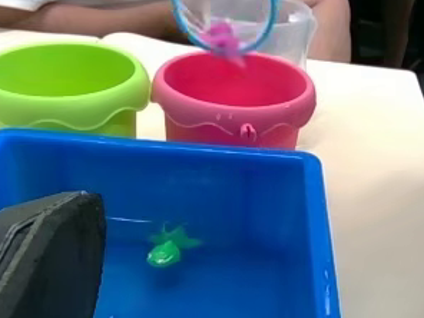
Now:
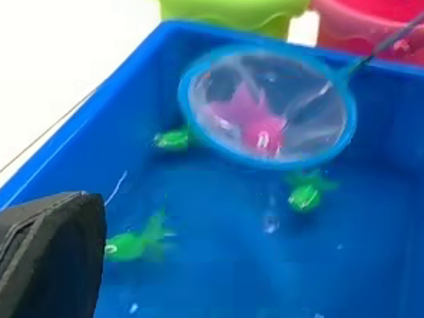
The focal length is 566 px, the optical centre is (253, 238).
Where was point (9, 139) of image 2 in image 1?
out of view
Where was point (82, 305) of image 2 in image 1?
on the gripper
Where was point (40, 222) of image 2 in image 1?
on the gripper
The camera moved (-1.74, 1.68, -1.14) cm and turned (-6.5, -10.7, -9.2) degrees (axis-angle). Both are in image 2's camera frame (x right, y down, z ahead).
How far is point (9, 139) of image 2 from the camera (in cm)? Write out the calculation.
Same point in image 1: out of view, so can't triangulate
Estimated depth ≈ 37.9 cm
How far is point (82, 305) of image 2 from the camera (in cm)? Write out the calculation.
Same point in image 1: it moves with the camera, so can't triangulate
Estimated depth ≈ 8.3 cm
